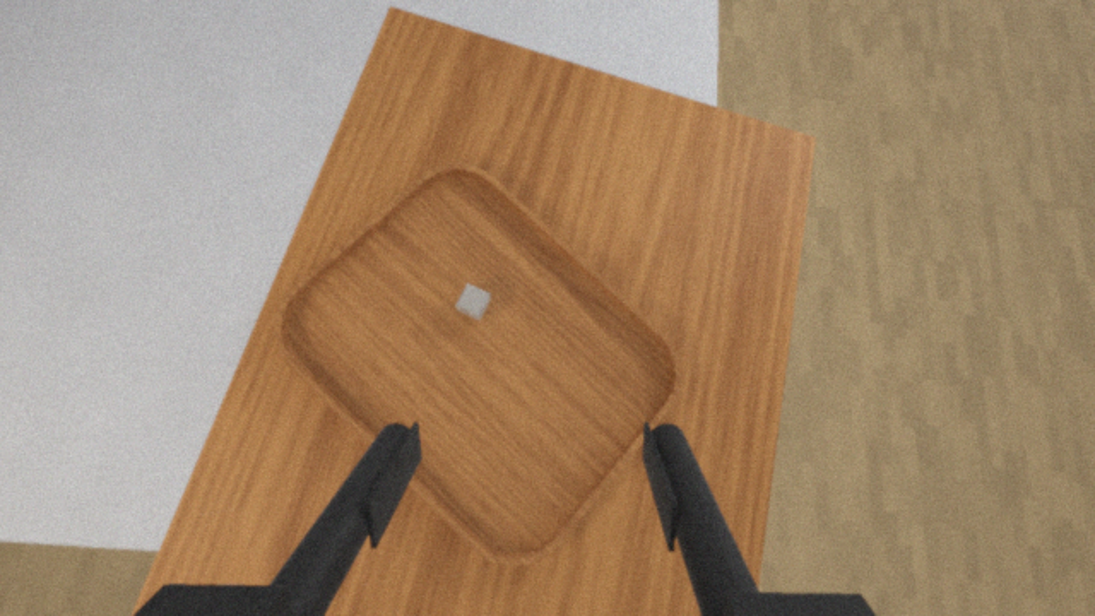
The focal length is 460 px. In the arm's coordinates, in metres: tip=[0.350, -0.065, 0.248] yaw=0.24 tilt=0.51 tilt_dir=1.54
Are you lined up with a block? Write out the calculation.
Block: pixel (473, 302)
Spot straight below the gripper: (507, 421)
Offset right in the picture ≈ -0.029 m
Offset up in the picture ≈ 0.092 m
Picture right, in the arm's axes = (cos(yaw), sin(yaw)) = (cos(0.24), sin(0.24)) = (0.971, 0.238)
Picture up, in the arm's axes = (-sin(yaw), cos(yaw)) = (-0.238, 0.971)
Move = offset right · picture right + offset up · picture up = -0.029 · (0.971, 0.238) + 0.092 · (-0.238, 0.971) = (-0.050, 0.082) m
New position = tip + move = (0.350, -0.065) + (-0.050, 0.082) = (0.300, 0.017) m
Distance to move = √((-0.050)² + 0.082²) = 0.096 m
Lined up (within 0.02 m)? 0.096 ≥ 0.02, so no
